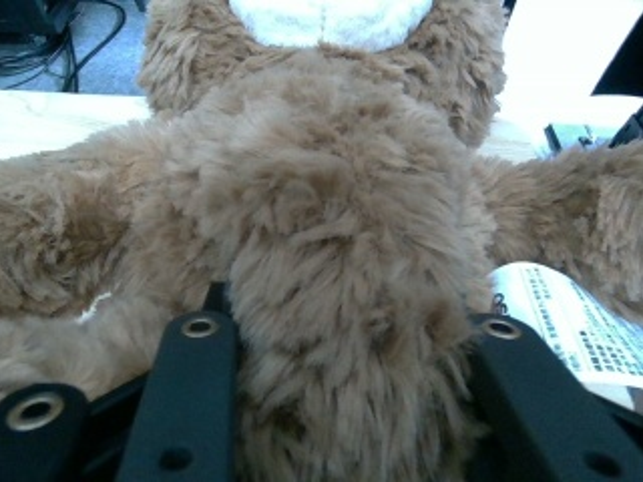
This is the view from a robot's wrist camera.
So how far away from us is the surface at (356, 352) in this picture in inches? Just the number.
2.8
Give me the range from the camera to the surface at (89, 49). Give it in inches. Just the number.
56.2
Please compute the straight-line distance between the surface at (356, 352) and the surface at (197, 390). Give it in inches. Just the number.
1.0
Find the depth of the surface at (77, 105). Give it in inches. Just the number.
12.3
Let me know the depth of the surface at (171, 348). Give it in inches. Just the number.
2.7
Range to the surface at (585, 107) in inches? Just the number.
56.3
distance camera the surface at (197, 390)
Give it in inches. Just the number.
2.3
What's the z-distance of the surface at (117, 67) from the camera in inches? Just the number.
54.0
